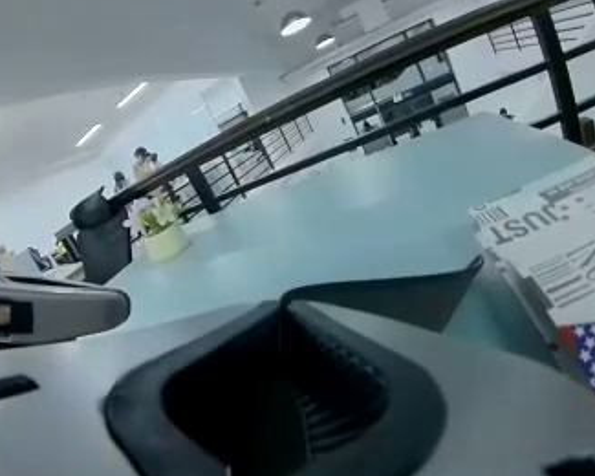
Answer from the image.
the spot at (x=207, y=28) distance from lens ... 3598 mm.
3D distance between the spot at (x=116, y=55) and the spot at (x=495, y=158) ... 3628 mm.
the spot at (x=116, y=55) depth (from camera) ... 2324 mm.
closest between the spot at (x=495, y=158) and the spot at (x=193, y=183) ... The spot at (x=495, y=158).
